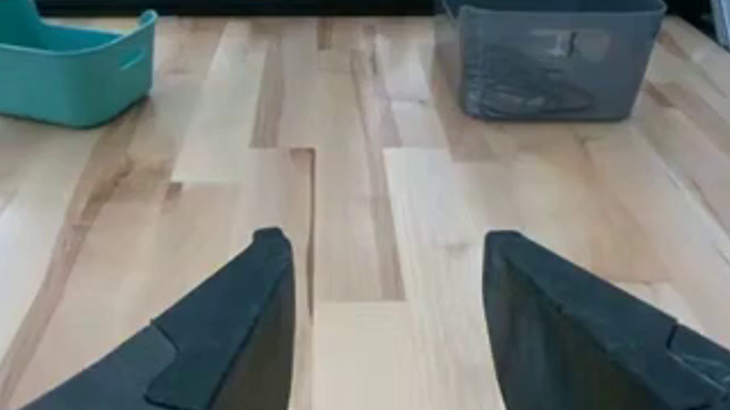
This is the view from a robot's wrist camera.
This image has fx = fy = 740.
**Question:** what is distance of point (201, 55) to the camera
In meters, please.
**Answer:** 0.615

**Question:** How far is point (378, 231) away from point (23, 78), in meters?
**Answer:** 0.265

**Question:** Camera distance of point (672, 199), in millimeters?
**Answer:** 437

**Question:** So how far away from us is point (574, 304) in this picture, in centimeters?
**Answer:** 8.3

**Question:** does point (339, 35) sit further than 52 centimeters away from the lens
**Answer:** Yep.

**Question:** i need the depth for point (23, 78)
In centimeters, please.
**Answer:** 47.4

